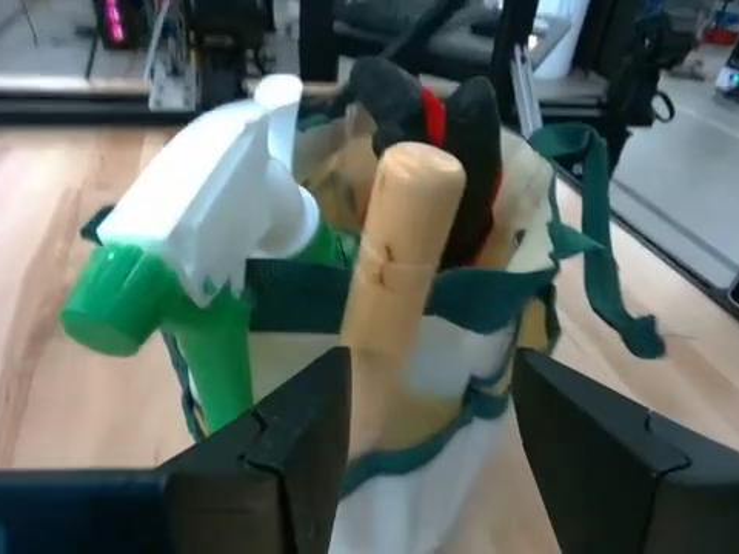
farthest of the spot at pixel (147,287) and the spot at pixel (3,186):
The spot at pixel (3,186).
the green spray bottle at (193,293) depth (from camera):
0.097 m.
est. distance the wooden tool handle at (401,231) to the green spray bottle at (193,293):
0.043 m.
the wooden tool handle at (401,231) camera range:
0.106 m.
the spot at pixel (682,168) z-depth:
3.049 m.
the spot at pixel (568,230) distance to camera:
0.158 m.
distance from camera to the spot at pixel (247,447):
0.065 m.
